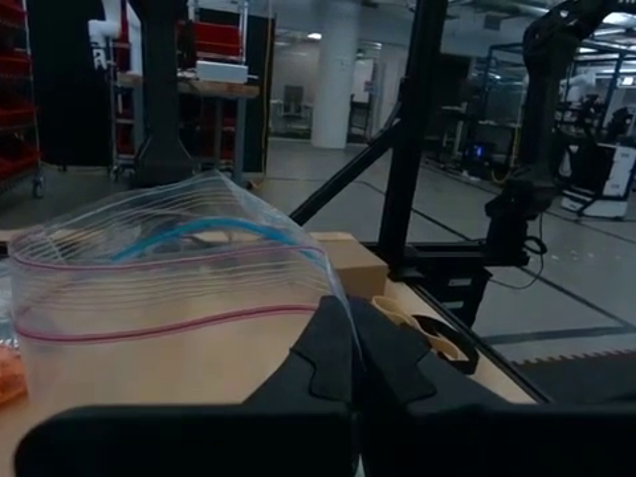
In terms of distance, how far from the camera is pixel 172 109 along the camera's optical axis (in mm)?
551

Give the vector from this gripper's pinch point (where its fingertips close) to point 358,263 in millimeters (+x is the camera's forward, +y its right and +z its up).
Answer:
(469, 45, -13)

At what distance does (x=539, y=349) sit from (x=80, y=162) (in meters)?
3.736

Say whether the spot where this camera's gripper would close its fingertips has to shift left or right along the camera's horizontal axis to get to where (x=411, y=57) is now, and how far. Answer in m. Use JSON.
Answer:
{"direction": "right", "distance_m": 0.130}

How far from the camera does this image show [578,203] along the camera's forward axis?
14.509 feet

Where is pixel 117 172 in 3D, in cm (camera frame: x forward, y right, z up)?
(382.4, -180.9, 58.9)

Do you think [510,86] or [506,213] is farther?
[510,86]

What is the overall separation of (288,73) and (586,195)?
3.722 metres

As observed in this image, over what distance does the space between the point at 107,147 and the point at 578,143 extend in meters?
4.499

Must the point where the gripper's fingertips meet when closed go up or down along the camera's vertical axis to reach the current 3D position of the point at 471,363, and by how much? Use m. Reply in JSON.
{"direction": "down", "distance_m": 0.101}

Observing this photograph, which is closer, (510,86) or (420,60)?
(420,60)

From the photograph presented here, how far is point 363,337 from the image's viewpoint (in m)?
0.084

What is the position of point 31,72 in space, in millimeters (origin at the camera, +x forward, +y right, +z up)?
(3164, -2154, 1247)

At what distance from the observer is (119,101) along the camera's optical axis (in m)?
3.489

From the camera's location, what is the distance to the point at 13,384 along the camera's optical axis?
33.8cm

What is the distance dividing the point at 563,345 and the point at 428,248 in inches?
63.79

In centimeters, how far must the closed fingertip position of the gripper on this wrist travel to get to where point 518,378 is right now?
41.1

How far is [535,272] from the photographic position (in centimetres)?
291.5

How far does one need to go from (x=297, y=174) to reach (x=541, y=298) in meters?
2.668

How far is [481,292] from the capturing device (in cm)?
78.2

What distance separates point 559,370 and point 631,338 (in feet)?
2.060

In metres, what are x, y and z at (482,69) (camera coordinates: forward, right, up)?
(5.230, 1.999, 2.051)

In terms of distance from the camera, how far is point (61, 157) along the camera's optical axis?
364.0cm

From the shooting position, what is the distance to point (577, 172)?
439.6cm

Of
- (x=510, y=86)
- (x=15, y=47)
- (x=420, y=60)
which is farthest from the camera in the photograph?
(x=510, y=86)

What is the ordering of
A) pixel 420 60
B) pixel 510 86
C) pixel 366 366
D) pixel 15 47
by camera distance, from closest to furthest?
pixel 366 366 → pixel 420 60 → pixel 15 47 → pixel 510 86

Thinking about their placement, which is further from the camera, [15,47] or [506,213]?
[15,47]
